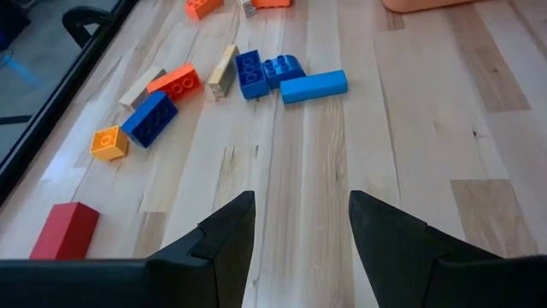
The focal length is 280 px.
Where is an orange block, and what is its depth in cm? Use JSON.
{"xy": [179, 84], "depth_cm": 35.6}
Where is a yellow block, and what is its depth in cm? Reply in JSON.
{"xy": [111, 141], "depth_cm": 32.3}
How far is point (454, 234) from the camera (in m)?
0.217
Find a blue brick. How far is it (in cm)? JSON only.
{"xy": [155, 114], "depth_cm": 33.1}
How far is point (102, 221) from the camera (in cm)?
28.8
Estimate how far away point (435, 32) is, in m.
0.348
